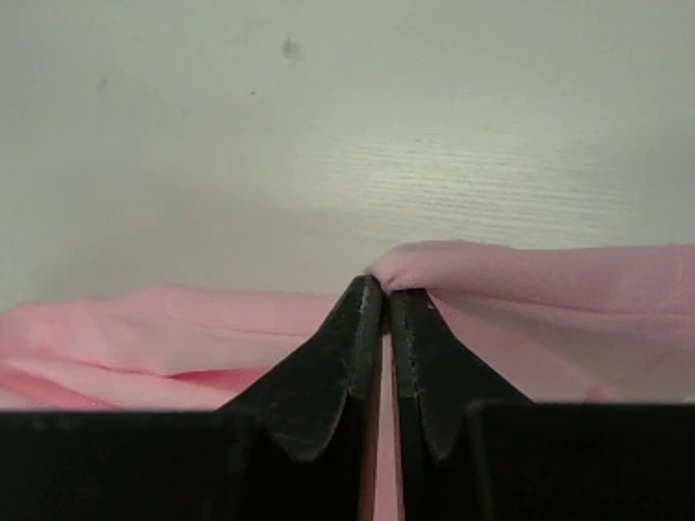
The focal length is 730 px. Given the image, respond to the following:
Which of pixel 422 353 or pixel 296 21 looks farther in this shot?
pixel 296 21

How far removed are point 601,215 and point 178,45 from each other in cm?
37.5

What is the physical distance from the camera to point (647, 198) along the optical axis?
1.308 feet

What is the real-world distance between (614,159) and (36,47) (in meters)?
0.55

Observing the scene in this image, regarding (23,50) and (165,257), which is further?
(23,50)

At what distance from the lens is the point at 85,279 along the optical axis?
1.973ft

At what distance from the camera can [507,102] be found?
44.8 cm

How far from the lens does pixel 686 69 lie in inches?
15.67

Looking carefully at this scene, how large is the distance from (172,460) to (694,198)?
0.40 meters

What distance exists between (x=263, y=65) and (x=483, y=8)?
0.18 metres

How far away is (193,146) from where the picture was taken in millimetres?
571

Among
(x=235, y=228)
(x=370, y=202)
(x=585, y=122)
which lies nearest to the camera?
(x=585, y=122)

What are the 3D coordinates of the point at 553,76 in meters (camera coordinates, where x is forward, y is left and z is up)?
(0.436, -0.128, 0.114)

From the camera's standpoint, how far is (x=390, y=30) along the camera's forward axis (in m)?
0.50

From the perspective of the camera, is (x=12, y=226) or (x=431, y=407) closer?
(x=431, y=407)

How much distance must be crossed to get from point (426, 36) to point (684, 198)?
20.2 centimetres

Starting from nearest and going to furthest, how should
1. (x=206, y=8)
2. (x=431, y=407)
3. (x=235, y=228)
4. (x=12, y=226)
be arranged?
(x=431, y=407), (x=235, y=228), (x=206, y=8), (x=12, y=226)

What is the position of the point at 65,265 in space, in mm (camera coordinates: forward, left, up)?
(615, 232, -3)

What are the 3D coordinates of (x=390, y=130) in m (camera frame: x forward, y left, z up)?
(0.486, -0.030, 0.088)

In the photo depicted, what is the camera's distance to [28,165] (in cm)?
66.2

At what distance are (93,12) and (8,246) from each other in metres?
0.22

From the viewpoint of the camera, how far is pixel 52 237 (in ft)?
2.06

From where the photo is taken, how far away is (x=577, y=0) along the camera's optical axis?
43.6 centimetres
